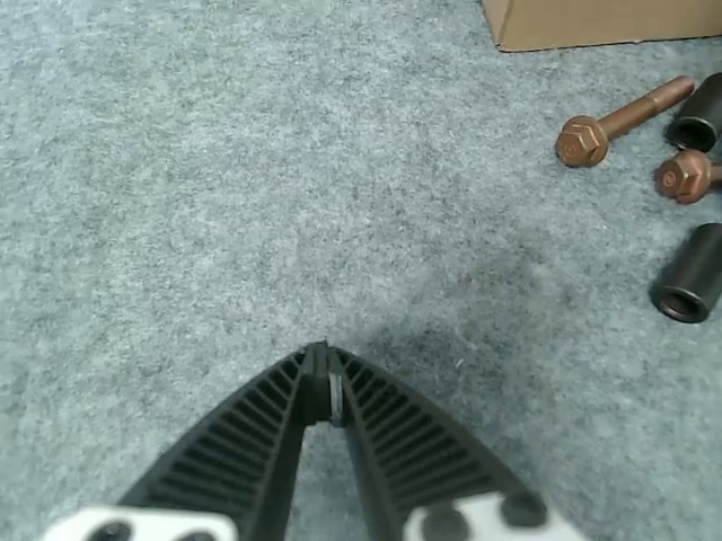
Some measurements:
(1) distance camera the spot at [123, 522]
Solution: 0.073m
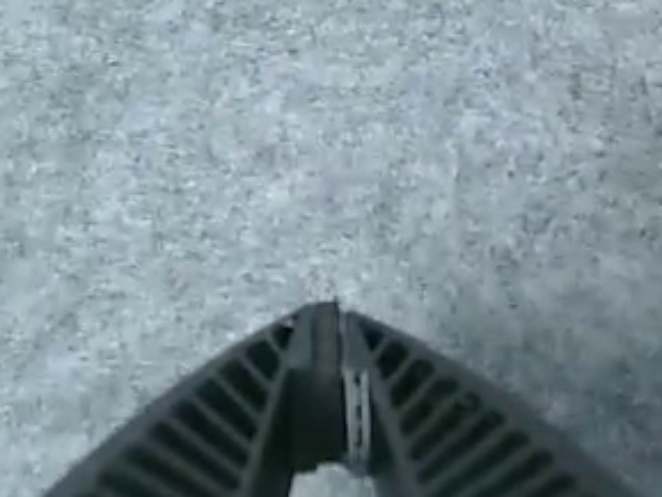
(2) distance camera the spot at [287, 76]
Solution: 0.203m
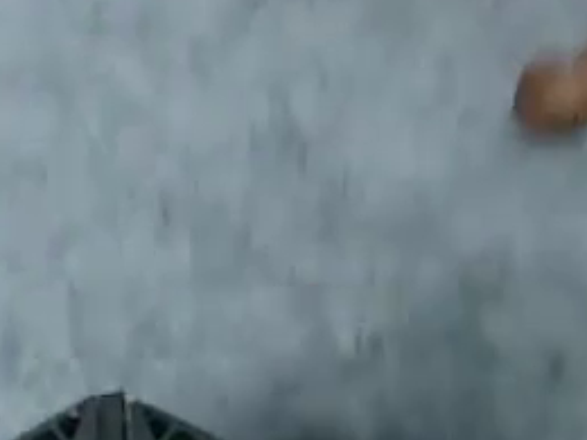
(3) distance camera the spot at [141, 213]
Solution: 0.225m
